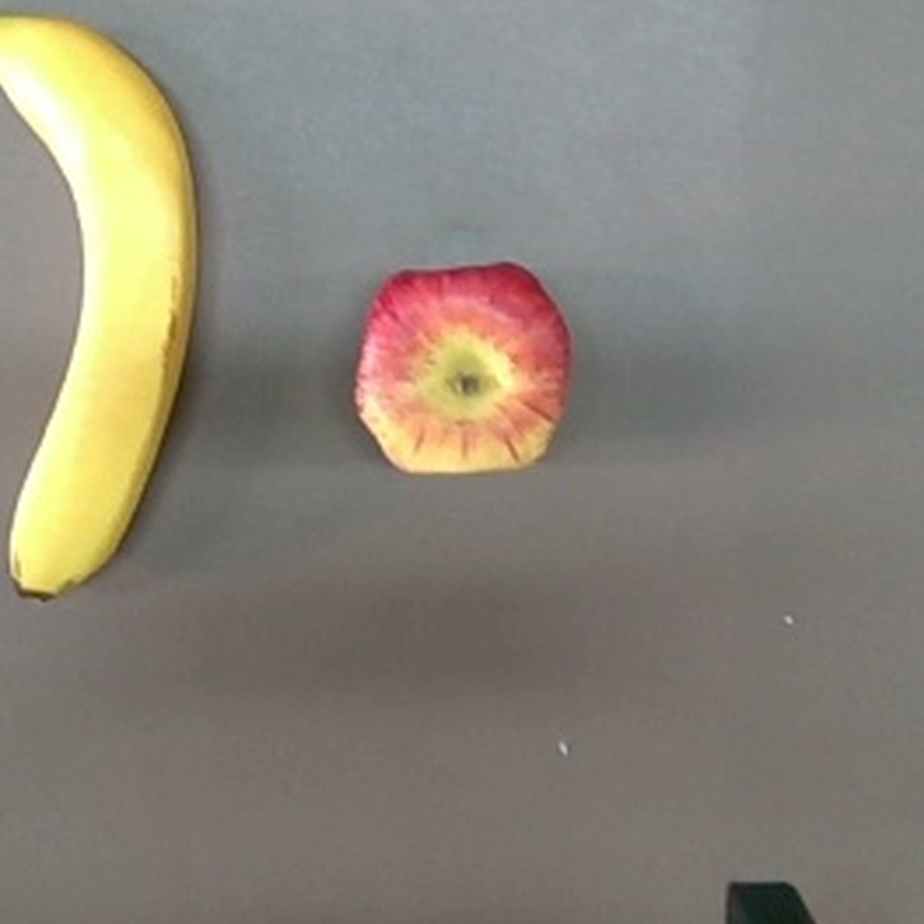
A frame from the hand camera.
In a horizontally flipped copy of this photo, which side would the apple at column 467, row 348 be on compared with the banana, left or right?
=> Left
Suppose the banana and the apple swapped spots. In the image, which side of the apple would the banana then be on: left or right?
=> Right
